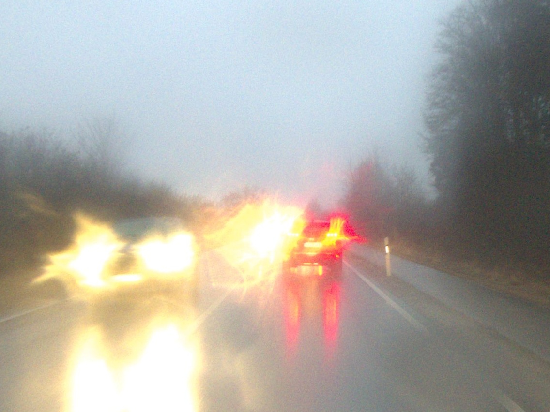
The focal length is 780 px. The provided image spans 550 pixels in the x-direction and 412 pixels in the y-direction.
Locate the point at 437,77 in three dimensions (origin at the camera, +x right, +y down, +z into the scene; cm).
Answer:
(889, -673, 4252)

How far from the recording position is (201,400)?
6686mm

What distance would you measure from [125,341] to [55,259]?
15.0 metres

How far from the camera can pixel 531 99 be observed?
22212 mm

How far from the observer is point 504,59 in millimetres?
26571

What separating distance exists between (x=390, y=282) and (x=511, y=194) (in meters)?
18.3

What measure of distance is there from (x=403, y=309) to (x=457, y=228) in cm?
4629

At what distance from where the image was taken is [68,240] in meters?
31.9

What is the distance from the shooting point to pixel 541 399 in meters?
6.72

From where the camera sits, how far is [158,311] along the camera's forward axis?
15.5 m

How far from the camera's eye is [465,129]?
102 ft

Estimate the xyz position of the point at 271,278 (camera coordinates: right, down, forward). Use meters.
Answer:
(-0.08, 1.90, 21.53)

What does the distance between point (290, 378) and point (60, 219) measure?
25075 mm

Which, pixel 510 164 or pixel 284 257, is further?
pixel 510 164

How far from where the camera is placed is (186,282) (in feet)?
51.9

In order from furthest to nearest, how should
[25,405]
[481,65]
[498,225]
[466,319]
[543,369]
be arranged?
1. [498,225]
2. [481,65]
3. [466,319]
4. [543,369]
5. [25,405]

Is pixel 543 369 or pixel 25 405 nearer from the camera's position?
pixel 25 405

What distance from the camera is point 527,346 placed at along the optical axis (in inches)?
405

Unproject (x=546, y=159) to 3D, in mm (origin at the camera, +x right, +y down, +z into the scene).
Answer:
(9582, -1554, 27093)

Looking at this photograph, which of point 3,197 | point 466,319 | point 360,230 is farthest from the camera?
point 3,197

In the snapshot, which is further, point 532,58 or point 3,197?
point 3,197

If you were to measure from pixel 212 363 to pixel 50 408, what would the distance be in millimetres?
2031

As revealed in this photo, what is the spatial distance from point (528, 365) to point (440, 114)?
26.5m
